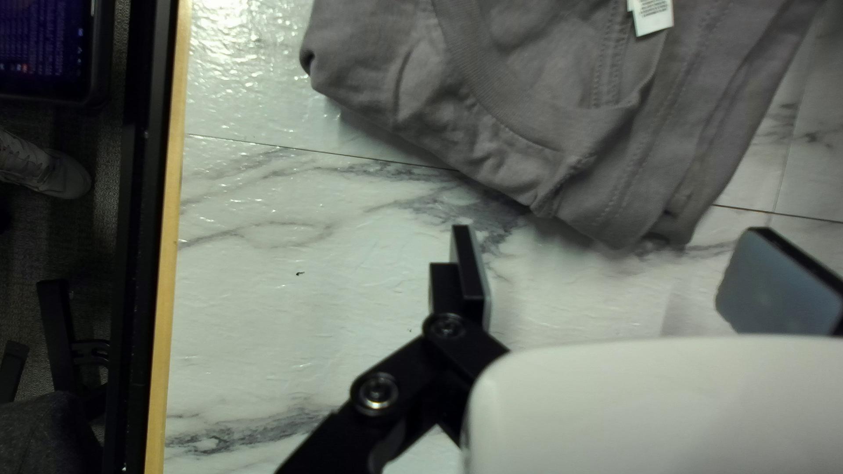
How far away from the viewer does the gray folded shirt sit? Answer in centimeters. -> Its depth is about 19.6 cm.
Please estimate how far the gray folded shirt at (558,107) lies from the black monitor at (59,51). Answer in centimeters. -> Somewhere around 22.6 cm.
